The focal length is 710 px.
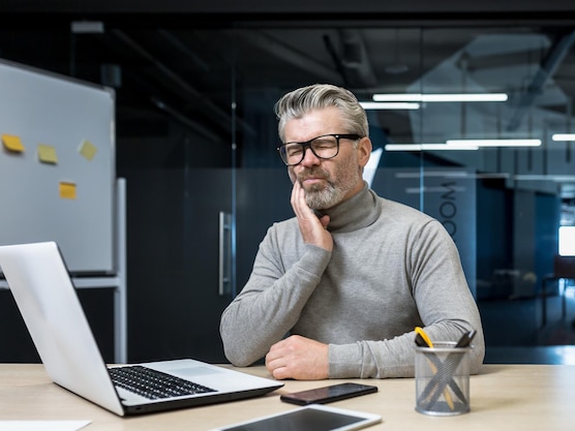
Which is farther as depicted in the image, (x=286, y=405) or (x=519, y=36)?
(x=519, y=36)

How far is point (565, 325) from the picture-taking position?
12.5ft

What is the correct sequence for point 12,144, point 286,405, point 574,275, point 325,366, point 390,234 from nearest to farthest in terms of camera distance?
point 286,405 < point 325,366 < point 390,234 < point 12,144 < point 574,275

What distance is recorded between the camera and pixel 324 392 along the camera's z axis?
4.04ft

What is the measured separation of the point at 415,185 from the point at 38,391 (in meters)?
2.79

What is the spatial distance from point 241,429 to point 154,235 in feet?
10.0

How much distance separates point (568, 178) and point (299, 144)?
256 cm

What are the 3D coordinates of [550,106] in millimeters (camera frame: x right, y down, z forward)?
(1415, -584, 3818)

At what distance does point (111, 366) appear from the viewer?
1.50 metres

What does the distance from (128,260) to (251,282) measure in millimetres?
2342

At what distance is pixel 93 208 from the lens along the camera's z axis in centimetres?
349

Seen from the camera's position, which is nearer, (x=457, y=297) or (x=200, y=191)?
(x=457, y=297)

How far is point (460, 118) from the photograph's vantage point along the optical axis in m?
3.84

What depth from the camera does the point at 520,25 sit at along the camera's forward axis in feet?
12.5

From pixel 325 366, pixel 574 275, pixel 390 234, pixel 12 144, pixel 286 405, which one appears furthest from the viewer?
pixel 574 275

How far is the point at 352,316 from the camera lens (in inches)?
68.8

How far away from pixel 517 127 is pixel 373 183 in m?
0.83

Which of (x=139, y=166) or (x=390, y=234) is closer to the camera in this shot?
(x=390, y=234)

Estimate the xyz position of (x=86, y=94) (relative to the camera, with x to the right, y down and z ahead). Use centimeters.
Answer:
(-98, -59, 351)

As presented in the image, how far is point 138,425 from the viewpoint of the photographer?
1065mm

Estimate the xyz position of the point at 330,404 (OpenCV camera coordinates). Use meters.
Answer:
(0.07, 0.31, 1.18)

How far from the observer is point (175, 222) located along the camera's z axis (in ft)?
13.0

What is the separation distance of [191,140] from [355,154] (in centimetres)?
225
